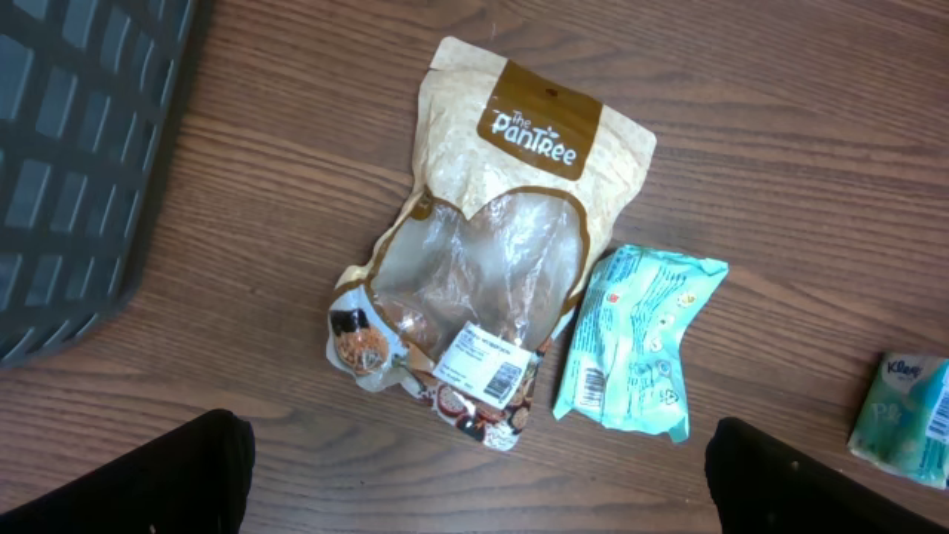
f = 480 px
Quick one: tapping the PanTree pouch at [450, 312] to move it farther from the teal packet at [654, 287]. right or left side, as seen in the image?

right

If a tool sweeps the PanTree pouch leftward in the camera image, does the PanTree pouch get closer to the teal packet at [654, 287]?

no

